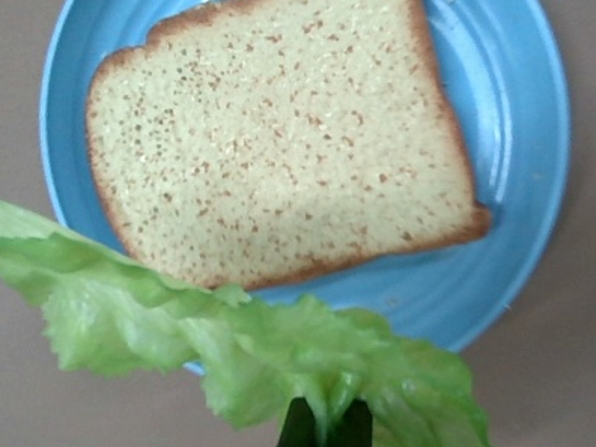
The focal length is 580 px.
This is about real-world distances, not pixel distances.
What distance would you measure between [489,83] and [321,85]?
63mm

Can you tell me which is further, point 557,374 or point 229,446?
point 229,446

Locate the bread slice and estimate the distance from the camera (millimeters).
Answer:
[283,130], 220 millimeters

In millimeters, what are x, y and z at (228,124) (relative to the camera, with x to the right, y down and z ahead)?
(-26, -37, 225)

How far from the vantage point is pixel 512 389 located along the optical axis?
23.8cm

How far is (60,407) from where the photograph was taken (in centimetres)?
29.4

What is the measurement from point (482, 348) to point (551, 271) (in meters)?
0.043

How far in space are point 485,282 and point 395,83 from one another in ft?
0.266

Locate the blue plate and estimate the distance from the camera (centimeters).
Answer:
(503, 86), 20.8 centimeters

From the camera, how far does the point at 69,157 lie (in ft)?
0.795

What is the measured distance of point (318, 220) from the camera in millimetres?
221

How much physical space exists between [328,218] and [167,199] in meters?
0.064

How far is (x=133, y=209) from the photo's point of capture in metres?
0.240

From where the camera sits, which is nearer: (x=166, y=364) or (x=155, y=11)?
(x=166, y=364)

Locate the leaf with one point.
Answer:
(220, 328)

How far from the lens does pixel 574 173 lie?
0.219 meters

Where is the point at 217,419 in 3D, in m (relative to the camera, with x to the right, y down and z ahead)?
(-0.036, 0.090, 0.274)

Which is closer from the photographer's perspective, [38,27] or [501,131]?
[501,131]

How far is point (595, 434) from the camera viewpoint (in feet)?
0.762

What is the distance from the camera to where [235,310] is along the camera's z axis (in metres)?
0.150
